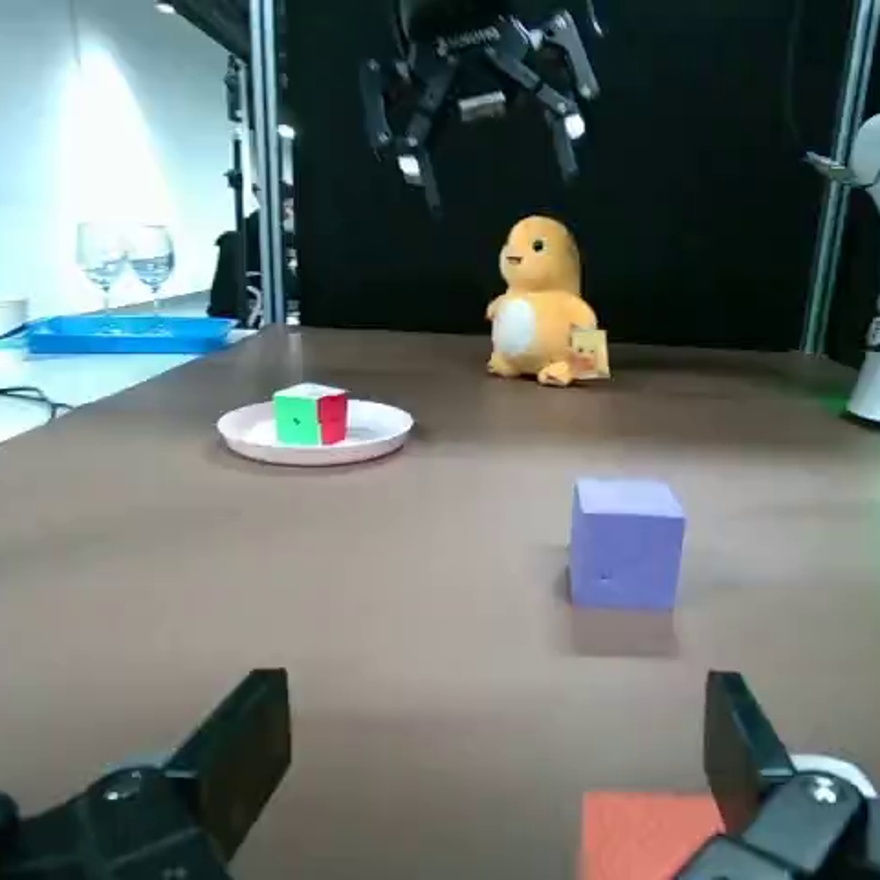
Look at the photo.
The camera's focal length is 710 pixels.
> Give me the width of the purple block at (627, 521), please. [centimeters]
I'd put it at 6.2 centimeters.
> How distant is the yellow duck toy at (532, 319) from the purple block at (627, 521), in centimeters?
The distance is about 65.8 centimeters.
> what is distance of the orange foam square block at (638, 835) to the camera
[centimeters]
I'd say 18.1 centimeters.
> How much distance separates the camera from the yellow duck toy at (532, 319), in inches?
It's 40.1 inches away.
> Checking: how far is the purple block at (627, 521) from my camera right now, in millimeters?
Estimated at 404 millimeters.
